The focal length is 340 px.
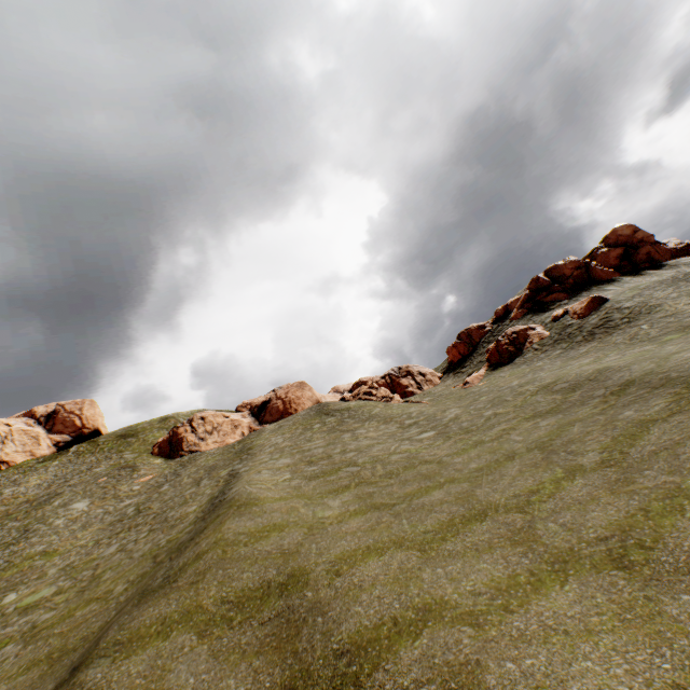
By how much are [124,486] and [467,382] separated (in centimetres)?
3742

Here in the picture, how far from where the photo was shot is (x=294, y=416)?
4353cm

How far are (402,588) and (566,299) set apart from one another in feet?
128

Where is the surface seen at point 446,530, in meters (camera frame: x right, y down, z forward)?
(2.94, 5.36, 9.95)

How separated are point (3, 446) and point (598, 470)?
267 feet

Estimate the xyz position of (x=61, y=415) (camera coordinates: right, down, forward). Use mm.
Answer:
(-54448, 13586, 66375)

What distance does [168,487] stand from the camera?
102 ft

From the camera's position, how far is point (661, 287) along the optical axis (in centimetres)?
2720

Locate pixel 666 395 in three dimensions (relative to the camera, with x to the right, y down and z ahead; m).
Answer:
(11.30, 1.76, 12.12)

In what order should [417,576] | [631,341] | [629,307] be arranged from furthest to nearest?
[629,307] > [631,341] > [417,576]

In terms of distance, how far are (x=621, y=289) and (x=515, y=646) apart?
36439 mm

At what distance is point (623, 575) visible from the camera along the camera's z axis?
6.36m

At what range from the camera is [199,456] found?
4069 cm

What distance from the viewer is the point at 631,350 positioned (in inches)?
782

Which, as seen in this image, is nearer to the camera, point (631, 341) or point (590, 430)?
point (590, 430)

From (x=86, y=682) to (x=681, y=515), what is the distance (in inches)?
544

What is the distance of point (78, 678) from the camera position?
8.42 m

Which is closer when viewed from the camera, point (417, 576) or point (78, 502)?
point (417, 576)

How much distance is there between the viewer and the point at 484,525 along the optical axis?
9.59 meters

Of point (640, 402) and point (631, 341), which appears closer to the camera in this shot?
point (640, 402)

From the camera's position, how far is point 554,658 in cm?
514

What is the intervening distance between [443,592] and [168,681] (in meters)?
6.49

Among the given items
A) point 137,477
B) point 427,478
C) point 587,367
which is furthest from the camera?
point 137,477
